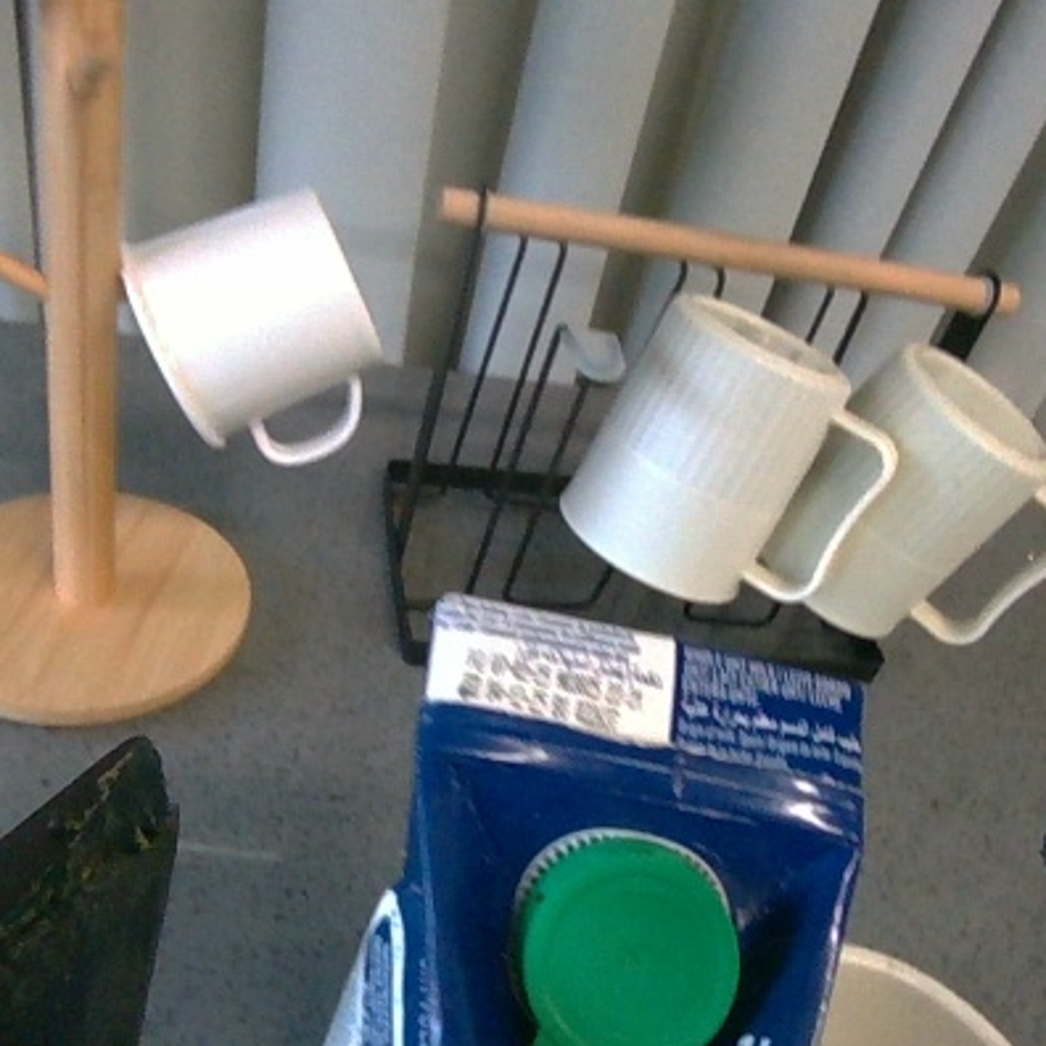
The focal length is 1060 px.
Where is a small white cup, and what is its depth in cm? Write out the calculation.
Pixel: (254, 318)
Edge pixels: (164, 377), (362, 294)
Apparent size = sqrt((362 - 164)^2 + (377 - 294)^2) = 215 px
Physical size: about 6.8 cm
Depth = focal length * physical size / apparent size = 1060 * 6.8 / 215 = 33.5 cm
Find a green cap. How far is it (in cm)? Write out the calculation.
Pixel: (629, 970)
Edge pixels: (516, 970), (738, 970)
Apparent size = 738 - 516 = 222 px
Physical size: about 3.0 cm
Depth = focal length * physical size / apparent size = 1060 * 3.0 / 222 = 14.3 cm
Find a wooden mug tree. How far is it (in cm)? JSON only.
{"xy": [77, 598], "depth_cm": 40.3}
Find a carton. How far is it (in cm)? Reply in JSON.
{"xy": [635, 767], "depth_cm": 15.1}
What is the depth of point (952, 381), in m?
0.426
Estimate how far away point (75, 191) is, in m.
0.309
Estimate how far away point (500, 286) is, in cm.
44.8
